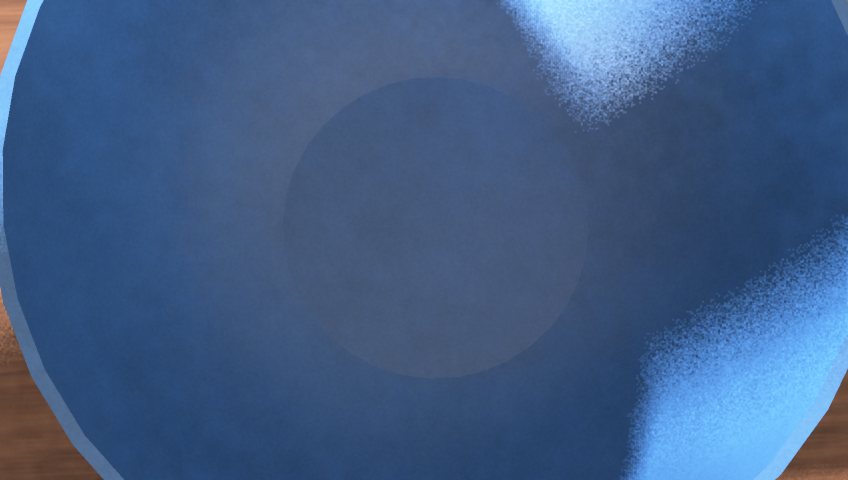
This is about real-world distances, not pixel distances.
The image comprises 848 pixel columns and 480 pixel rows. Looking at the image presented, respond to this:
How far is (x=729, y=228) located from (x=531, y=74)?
64 millimetres

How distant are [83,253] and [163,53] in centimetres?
5.2

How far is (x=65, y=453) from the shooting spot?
0.44 m

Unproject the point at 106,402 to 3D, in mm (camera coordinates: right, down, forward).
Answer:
(-68, 35, 384)

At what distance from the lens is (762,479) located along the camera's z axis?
36.0 cm

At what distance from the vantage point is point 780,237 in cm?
40.5

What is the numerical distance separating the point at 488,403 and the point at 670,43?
0.315 feet

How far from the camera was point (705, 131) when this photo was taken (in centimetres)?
42.6

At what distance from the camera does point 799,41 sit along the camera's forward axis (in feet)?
1.29

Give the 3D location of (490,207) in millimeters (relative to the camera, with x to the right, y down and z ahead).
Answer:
(16, -8, 442)

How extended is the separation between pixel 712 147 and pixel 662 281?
34 millimetres

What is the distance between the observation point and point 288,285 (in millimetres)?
438

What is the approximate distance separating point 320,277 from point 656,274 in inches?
3.19

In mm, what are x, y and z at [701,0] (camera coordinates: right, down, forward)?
(64, -55, 416)

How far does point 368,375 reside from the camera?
1.425 feet

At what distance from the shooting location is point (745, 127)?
41.7cm

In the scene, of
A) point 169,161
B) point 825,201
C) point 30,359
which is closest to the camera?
point 30,359

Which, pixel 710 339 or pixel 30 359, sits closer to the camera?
pixel 30 359

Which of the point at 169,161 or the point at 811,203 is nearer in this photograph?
the point at 811,203

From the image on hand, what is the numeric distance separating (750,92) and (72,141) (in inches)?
6.06

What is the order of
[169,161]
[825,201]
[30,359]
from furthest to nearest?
[169,161] → [825,201] → [30,359]

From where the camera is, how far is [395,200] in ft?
1.45
